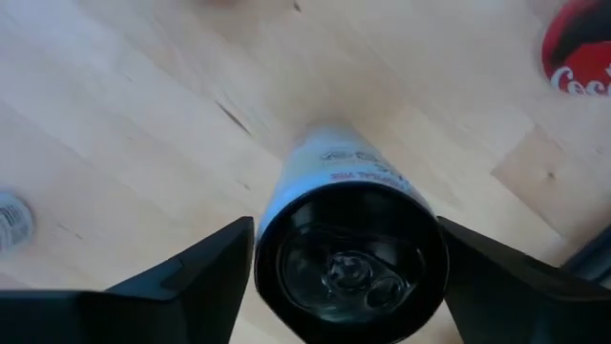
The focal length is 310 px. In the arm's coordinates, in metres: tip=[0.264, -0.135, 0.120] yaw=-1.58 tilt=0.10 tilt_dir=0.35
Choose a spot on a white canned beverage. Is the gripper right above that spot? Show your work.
White canned beverage: at (333, 168)
Where the gripper would land: (336, 229)
Gap right in the picture: about -0.002 m
Gap up in the picture: about 0.024 m
Picture right, in the arm's axes = (cos(yaw), sin(yaw)) = (cos(-1.58), sin(-1.58)) = (-0.009, -1.000)
Picture up, in the arm's axes = (-sin(yaw), cos(yaw)) = (1.000, -0.009)
Move = gap right * picture right + gap up * picture up = -0.002 * (-0.009, -1.000) + 0.024 * (1.000, -0.009) = (0.024, 0.002) m
New position = tip + move = (0.264, -0.135) + (0.024, 0.002) = (0.288, -0.133) m
Distance to move = sqrt(0.024^2 + 0.002^2) = 0.024 m
Lined up (within 0.02 m)? 0.024 >= 0.02, so no
